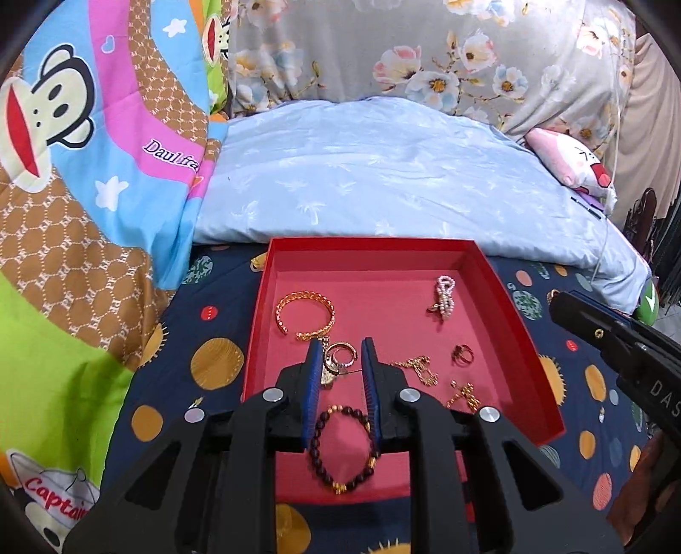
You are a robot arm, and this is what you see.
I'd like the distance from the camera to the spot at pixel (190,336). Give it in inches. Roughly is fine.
9 inches
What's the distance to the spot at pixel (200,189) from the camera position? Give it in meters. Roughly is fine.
0.34 meters
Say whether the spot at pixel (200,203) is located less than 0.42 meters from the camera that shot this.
yes
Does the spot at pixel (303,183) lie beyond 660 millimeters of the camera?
no
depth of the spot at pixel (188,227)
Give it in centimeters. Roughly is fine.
30 centimeters
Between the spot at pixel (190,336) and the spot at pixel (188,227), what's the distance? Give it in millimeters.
148 millimeters
